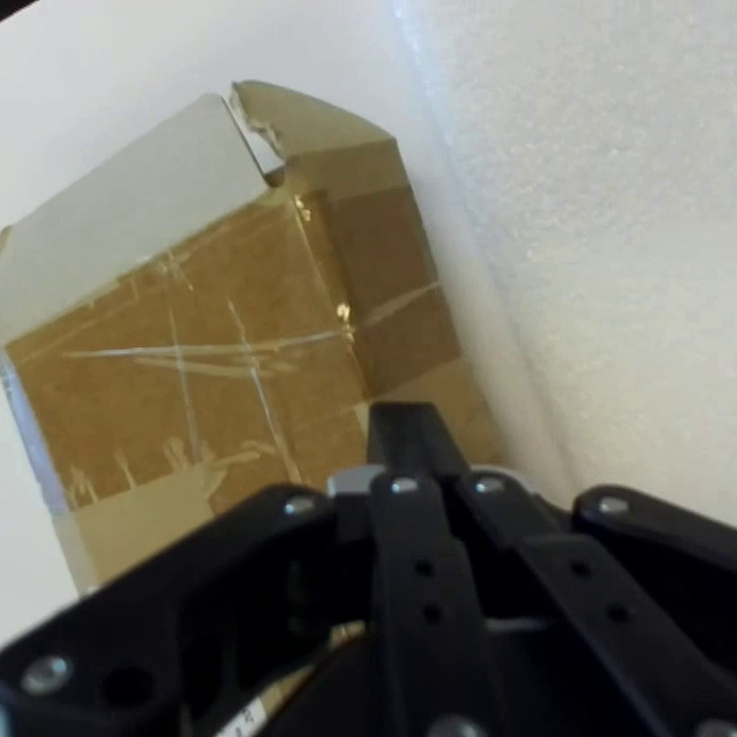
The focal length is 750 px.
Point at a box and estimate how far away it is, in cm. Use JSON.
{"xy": [215, 310], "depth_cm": 18.6}
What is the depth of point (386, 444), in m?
0.147
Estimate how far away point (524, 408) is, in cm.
21.3
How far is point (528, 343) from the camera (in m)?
0.210
